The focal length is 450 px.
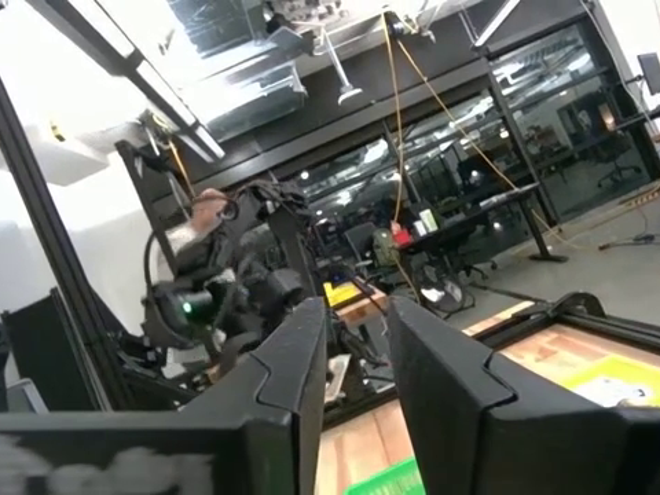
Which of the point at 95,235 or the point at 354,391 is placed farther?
the point at 95,235

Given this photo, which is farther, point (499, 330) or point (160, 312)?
point (499, 330)

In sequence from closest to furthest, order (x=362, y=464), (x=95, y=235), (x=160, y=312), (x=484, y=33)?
(x=160, y=312) → (x=362, y=464) → (x=95, y=235) → (x=484, y=33)

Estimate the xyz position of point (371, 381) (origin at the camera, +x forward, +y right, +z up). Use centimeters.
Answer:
(79.9, 7.4, -23.9)

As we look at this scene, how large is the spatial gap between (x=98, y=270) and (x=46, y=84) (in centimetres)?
138.6

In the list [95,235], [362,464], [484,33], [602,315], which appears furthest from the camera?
[484,33]

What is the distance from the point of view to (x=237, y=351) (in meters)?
0.470

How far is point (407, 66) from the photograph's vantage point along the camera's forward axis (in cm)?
453.6

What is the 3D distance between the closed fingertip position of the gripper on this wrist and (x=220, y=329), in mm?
464

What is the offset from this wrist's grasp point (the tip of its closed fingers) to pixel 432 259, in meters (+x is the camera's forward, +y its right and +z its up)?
(4.352, 1.005, -0.098)

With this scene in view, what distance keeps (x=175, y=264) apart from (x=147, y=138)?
3.359m

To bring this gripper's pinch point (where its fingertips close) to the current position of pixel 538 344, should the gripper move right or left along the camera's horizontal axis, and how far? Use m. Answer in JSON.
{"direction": "right", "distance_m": 0.331}

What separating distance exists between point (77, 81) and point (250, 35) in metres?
1.243

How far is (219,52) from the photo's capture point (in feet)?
10.821

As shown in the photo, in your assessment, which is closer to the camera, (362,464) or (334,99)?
(362,464)

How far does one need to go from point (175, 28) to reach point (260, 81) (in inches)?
44.41

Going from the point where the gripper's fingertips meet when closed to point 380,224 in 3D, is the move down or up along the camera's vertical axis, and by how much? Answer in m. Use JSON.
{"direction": "up", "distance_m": 0.249}

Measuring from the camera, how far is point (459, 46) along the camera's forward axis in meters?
4.501

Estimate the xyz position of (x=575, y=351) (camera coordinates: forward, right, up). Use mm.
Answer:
(655, 358, -152)

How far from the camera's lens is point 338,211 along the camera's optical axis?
179.87 inches

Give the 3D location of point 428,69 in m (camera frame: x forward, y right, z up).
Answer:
(4.506, 0.990, 1.794)

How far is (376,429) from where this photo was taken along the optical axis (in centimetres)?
69.0

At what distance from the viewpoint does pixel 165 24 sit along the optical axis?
2.876 metres

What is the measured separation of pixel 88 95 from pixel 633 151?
506.3cm

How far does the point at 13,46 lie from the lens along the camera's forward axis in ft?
7.812

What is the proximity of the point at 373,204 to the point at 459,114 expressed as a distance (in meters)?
1.276

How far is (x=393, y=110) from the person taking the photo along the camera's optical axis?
4516mm
